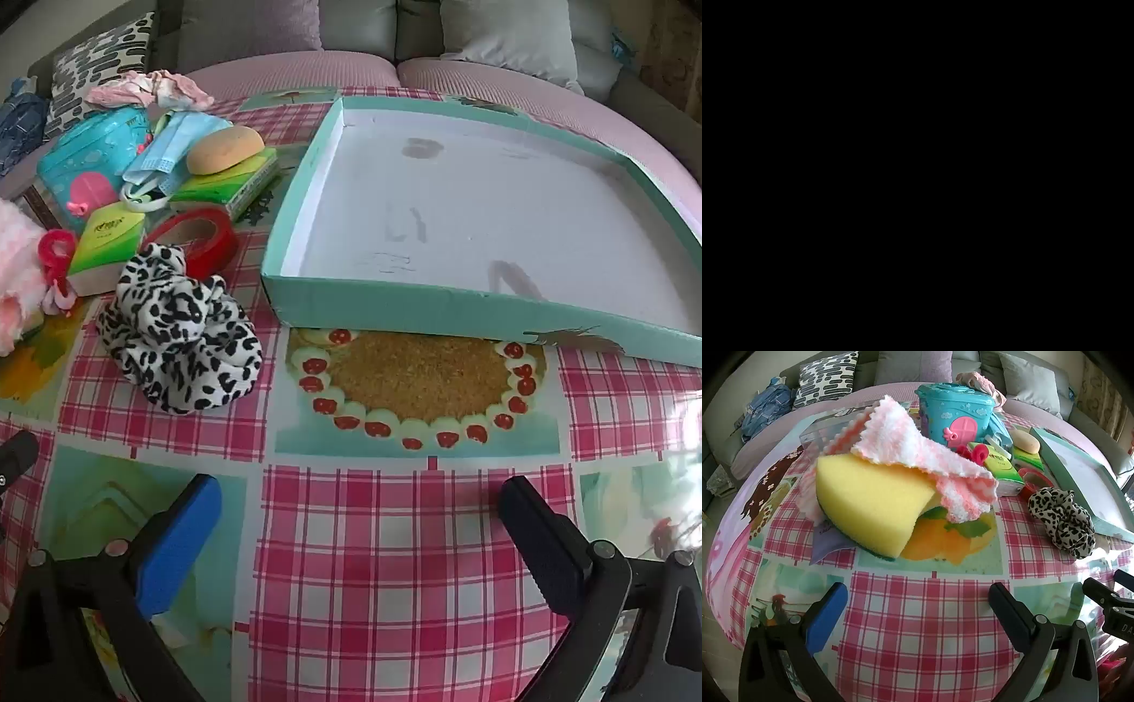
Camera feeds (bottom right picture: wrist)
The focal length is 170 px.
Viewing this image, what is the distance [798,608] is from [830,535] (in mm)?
68

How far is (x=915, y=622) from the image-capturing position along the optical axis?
0.329ft

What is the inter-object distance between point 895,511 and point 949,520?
41 millimetres

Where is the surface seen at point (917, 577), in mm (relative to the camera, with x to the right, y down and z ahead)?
(0, 29, 116)

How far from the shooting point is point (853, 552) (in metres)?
0.125

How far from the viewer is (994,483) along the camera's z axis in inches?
4.07

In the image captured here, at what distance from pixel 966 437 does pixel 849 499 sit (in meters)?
0.164

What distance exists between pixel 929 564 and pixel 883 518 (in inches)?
2.26

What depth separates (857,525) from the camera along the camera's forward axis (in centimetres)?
8.0

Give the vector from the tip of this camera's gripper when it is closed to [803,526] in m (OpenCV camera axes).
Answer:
(-0.115, -0.046, 0.009)

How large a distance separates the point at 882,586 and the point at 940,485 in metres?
0.079

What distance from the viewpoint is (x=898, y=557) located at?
0.407 ft

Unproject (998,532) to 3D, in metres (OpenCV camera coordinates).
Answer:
(0.072, -0.004, 0.134)

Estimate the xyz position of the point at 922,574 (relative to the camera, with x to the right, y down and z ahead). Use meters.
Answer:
(0.004, 0.027, 0.117)

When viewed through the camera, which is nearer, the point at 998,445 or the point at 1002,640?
the point at 1002,640

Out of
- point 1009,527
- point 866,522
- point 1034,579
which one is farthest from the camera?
point 1009,527

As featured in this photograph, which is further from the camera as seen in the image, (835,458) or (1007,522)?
(1007,522)

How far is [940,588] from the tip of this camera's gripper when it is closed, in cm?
2.5

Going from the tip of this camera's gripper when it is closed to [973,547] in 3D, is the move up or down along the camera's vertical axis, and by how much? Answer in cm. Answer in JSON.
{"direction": "up", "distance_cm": 2.6}

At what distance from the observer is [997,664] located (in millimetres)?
81

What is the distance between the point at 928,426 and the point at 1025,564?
6.93 inches

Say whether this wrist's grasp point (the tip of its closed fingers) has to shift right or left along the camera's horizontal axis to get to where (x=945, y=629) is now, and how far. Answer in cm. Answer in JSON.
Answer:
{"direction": "right", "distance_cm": 2.0}

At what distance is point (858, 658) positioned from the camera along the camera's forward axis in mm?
86

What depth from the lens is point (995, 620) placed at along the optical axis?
9.8 centimetres

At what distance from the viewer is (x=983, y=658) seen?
0.084 metres

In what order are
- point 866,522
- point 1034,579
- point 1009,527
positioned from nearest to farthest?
point 866,522
point 1034,579
point 1009,527

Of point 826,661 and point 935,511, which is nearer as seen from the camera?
point 826,661
